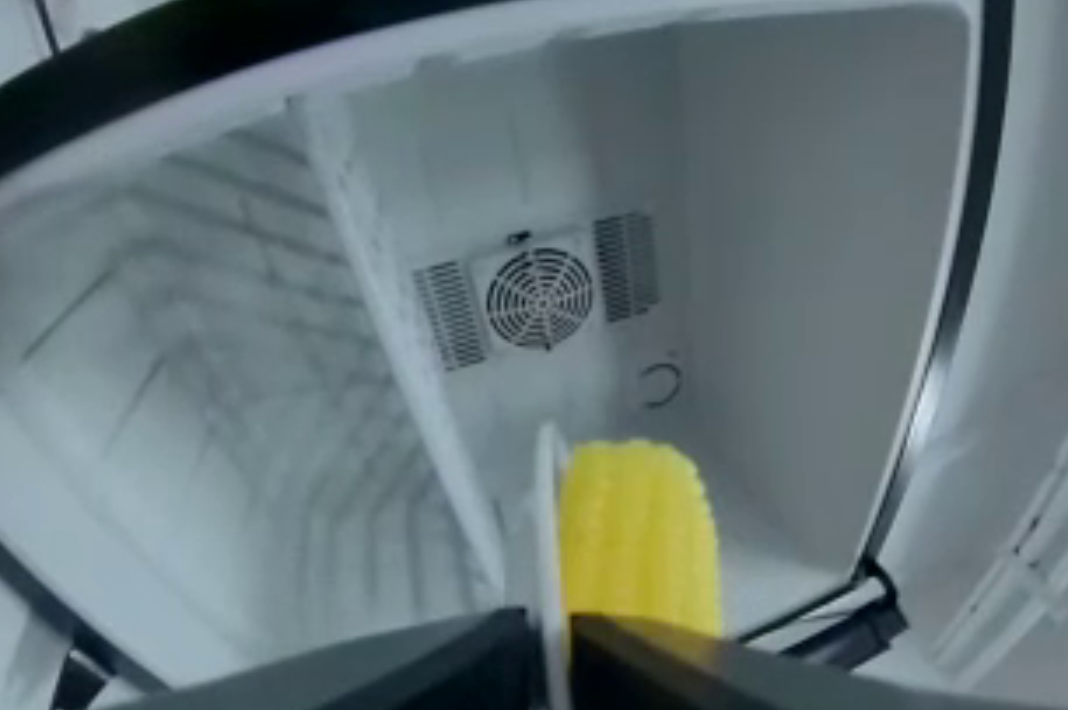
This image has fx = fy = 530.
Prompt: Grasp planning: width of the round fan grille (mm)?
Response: approx. 81 mm

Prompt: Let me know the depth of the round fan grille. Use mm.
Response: approx. 382 mm

